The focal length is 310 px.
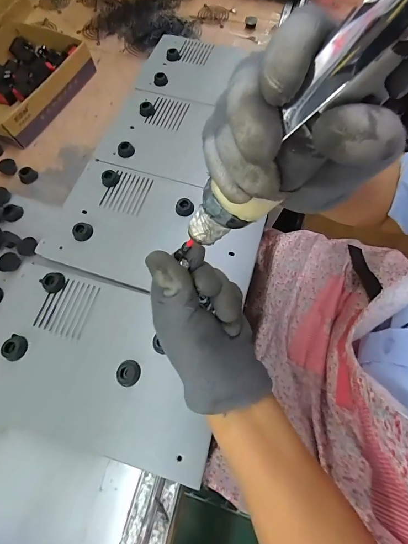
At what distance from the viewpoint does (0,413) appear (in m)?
0.369

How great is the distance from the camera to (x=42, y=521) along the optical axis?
0.353m

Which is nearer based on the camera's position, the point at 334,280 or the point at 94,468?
the point at 94,468

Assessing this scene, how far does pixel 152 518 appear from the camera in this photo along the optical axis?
347 millimetres

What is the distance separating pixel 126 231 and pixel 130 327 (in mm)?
121

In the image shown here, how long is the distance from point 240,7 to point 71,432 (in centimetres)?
74.9

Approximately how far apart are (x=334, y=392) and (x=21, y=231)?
45.3 cm

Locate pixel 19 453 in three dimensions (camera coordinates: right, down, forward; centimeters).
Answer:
(-18.1, 16.8, 36.3)

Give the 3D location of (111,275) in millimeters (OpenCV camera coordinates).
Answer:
(-113, -3, 395)

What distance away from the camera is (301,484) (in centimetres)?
26.6

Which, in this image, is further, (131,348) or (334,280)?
(334,280)

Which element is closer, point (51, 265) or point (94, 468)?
point (94, 468)

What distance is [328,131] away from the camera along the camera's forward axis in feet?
0.343

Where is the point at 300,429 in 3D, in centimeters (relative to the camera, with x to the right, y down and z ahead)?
(11.9, 18.1, 42.4)

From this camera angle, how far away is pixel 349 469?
399 mm

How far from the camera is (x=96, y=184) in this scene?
0.427 m

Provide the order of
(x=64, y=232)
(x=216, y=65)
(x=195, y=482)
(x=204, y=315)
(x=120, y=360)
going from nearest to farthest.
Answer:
(x=204, y=315) < (x=195, y=482) < (x=120, y=360) < (x=64, y=232) < (x=216, y=65)

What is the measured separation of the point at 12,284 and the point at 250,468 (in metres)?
0.332

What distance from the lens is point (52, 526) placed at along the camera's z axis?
1.158ft

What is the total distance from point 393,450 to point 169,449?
20.1 centimetres

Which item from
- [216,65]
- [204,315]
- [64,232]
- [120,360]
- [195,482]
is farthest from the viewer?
[216,65]

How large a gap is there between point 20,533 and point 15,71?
600mm

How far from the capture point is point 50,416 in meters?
0.368
